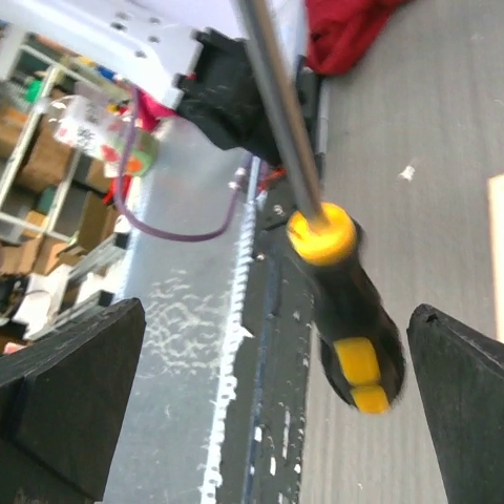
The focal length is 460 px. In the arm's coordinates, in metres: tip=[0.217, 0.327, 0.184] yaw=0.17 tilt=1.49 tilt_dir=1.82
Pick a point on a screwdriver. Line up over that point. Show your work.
Screwdriver: pixel (361, 347)
Spot straight below the gripper: (501, 410)
Error right in the picture ≈ 0.026 m (as if seen from straight overhead; perspective puts the point's pixel left of the landing spot)
Error up in the picture ≈ -0.017 m (as if seen from straight overhead; perspective puts the point's pixel above the landing spot)
Picture right, in the arm's axes = (cos(yaw), sin(yaw)) = (cos(0.17), sin(0.17)) = (0.986, 0.169)
Picture up, in the arm's axes = (-sin(yaw), cos(yaw)) = (-0.169, 0.986)
Move = error right · picture right + error up · picture up = 0.026 · (0.986, 0.169) + (-0.017) · (-0.169, 0.986) = (0.029, -0.012) m
Goal = tip + move = (0.217, 0.327) + (0.029, -0.012) = (0.246, 0.315) m
Distance to move = √(0.029² + (-0.012)²) = 0.031 m
Lined up before the move (within 0.02 m)? 0.031 ≥ 0.02, so no
